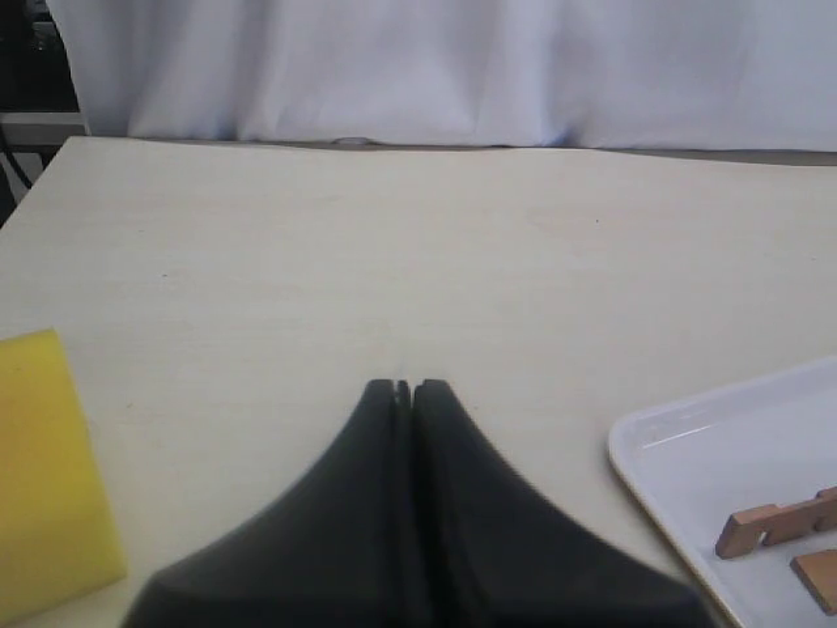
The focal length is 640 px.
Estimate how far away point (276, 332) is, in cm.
42.1
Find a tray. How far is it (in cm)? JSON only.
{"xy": [733, 452], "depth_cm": 34.7}
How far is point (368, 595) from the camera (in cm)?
5.2
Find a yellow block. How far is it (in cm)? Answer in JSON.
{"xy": [39, 486], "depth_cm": 24.9}
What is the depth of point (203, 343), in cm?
41.1
